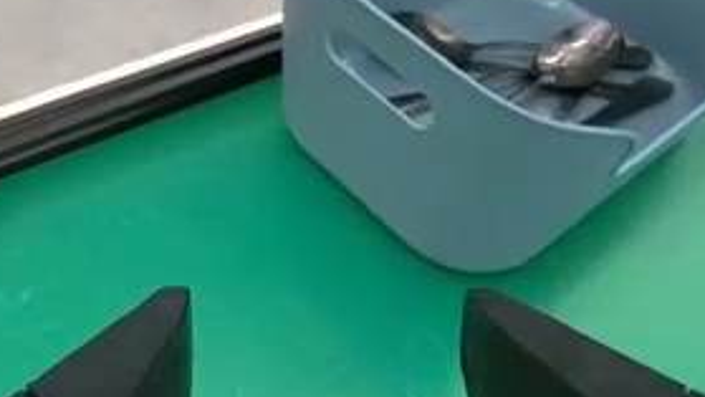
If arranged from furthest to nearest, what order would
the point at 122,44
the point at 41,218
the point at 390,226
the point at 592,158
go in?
1. the point at 122,44
2. the point at 390,226
3. the point at 41,218
4. the point at 592,158

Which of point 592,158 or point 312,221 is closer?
point 592,158

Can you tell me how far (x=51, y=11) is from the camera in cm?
166.7

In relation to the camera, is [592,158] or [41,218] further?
[41,218]

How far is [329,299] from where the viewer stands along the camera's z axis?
14.39 inches

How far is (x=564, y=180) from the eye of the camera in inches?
12.82

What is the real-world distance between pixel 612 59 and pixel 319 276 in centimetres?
22.7

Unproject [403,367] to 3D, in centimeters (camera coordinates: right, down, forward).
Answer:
(2.0, 7.1, 35.1)

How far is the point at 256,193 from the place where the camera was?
395 mm

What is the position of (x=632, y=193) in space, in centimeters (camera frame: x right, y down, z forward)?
(14.7, -0.3, 45.6)

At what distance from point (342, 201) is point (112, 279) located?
11.9cm

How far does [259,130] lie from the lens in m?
0.422

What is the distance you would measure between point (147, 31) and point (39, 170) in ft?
4.542

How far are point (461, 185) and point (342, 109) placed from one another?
6.5 centimetres

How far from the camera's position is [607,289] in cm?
40.7

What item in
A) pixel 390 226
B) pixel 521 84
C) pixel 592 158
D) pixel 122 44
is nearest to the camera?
pixel 592 158

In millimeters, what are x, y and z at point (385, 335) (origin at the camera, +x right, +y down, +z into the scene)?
(13, 59, 361)

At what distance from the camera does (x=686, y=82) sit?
1.642 ft

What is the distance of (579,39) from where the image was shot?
47.7 cm

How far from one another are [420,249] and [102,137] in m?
0.163

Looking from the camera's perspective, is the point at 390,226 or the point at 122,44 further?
the point at 122,44

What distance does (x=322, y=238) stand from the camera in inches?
15.20

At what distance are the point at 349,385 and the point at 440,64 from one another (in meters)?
0.135
